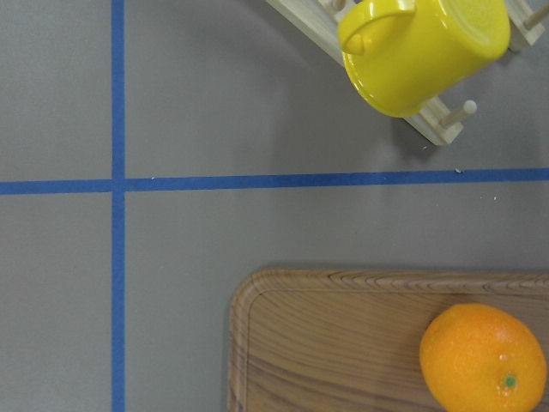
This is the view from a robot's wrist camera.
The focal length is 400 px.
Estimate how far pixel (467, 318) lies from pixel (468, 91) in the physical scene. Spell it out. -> eighteen centimetres
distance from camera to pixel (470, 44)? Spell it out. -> twenty centimetres
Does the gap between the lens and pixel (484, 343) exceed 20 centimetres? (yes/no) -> yes
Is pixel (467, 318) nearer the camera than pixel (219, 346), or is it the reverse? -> pixel (467, 318)
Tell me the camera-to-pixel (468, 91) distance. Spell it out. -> thirty-two centimetres
